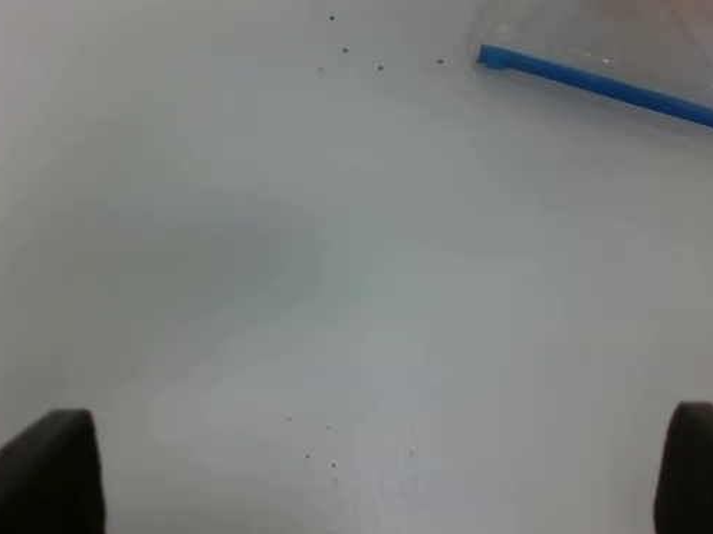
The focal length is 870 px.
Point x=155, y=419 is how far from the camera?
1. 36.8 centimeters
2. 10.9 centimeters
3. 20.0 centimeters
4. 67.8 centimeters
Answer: 1.
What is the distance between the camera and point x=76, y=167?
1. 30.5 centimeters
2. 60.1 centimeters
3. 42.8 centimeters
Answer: 3.
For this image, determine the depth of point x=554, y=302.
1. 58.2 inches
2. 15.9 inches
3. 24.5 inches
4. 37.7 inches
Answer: 2.
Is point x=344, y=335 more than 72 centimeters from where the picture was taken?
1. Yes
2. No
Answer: 2.
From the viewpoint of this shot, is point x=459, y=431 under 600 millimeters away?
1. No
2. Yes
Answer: 2.
